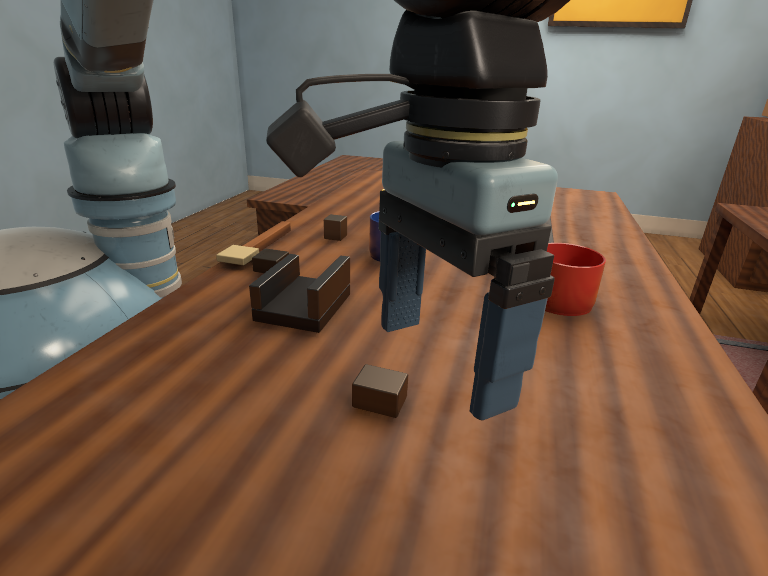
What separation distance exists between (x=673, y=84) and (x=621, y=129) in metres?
0.384

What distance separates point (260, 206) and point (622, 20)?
254.7 centimetres

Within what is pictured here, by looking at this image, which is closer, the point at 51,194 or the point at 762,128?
the point at 51,194

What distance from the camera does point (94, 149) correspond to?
827 millimetres

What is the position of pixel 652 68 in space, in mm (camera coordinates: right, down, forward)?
(1744, -1425, 3057)

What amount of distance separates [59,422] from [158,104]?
3.160 metres

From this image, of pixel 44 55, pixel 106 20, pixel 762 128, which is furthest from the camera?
pixel 762 128

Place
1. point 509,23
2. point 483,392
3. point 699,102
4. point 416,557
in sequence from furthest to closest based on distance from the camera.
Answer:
point 699,102
point 416,557
point 483,392
point 509,23

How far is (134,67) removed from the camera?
0.735 metres

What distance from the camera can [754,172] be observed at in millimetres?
2596

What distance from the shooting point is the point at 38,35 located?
2.245m

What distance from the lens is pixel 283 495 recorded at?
352 millimetres

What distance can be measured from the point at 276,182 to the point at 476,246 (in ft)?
13.552

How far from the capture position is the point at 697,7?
287.1cm

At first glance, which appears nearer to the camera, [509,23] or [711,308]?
[509,23]

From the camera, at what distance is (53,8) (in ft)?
7.529

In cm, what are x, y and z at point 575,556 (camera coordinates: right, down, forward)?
(12.8, 18.0, 31.5)

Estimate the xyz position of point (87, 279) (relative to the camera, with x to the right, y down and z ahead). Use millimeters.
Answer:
(-531, -15, 843)

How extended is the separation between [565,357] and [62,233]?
926 millimetres

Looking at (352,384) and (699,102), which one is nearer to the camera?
(352,384)

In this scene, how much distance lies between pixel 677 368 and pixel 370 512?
385mm

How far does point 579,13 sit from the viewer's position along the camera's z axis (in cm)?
299.4

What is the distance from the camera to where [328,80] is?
0.213 m
